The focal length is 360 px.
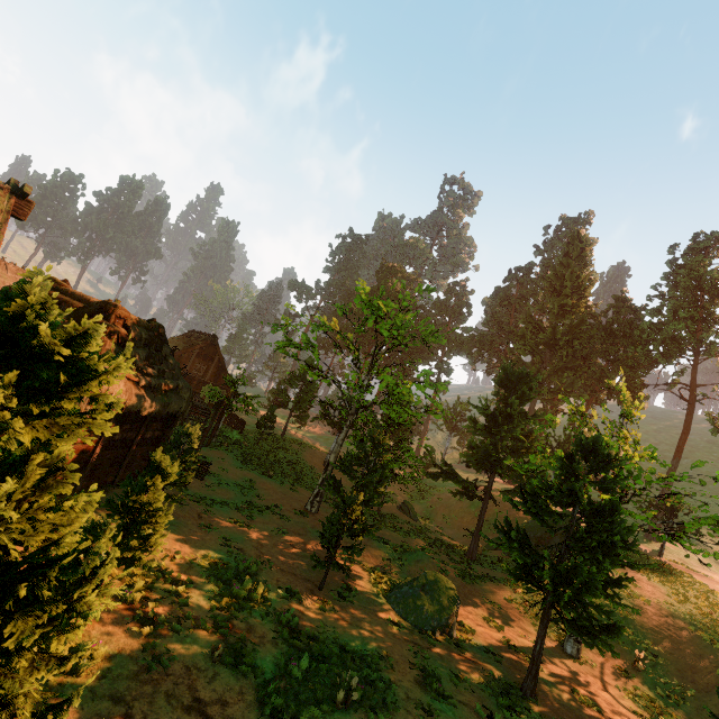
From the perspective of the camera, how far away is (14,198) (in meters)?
8.97

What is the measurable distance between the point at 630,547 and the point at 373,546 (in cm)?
1131

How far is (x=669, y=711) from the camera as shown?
1388 centimetres

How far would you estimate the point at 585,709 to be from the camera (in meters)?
12.0

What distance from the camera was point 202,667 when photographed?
7.84m

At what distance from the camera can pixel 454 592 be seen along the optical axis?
14.6m

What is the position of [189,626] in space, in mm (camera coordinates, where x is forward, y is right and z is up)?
(8820, -4176, -6546)

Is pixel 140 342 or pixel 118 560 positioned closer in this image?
pixel 118 560

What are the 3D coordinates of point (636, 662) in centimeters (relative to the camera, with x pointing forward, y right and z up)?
(1593, 1227, -1342)

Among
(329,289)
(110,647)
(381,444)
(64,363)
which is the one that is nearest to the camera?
(64,363)

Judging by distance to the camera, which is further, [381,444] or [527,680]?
[381,444]

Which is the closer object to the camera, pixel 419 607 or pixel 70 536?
pixel 70 536

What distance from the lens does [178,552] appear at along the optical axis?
460 inches

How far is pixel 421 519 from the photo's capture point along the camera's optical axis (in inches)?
1190

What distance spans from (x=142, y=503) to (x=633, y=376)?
45045mm

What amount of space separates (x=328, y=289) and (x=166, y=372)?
168ft

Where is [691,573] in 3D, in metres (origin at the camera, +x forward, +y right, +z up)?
(25.72, 23.75, -15.31)

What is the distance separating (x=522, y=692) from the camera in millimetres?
11531

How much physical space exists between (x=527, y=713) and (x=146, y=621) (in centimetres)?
1104

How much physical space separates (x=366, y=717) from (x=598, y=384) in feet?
127

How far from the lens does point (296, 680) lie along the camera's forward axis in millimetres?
8430

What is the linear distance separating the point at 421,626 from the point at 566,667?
669 centimetres

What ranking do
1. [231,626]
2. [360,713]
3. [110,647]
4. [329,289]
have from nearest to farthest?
[110,647], [360,713], [231,626], [329,289]
